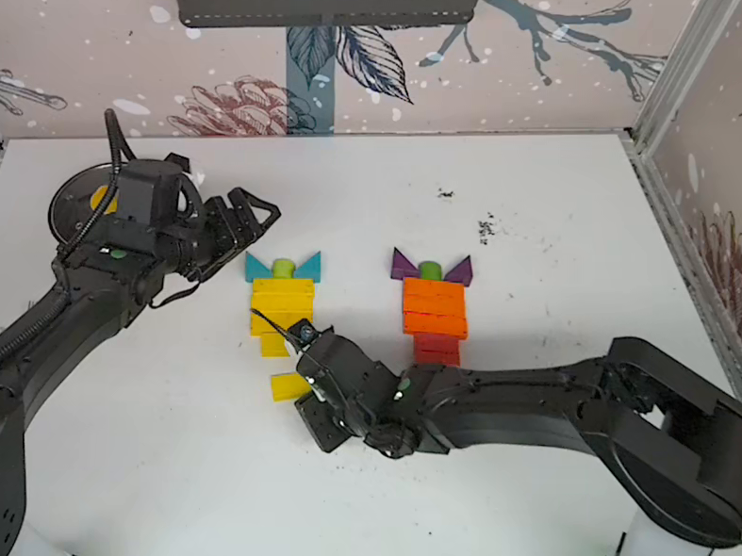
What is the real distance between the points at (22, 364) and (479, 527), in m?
0.59
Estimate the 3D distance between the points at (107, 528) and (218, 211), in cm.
41.2
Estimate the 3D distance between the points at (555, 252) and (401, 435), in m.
0.55
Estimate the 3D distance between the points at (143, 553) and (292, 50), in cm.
76.9
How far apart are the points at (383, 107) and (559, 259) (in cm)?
39.5
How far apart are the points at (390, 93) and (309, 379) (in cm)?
65.0
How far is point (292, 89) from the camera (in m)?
1.20
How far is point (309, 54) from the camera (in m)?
1.15
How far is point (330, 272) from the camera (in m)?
1.05
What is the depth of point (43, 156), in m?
1.23
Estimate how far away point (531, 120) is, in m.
1.25
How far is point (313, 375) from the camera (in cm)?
71.4
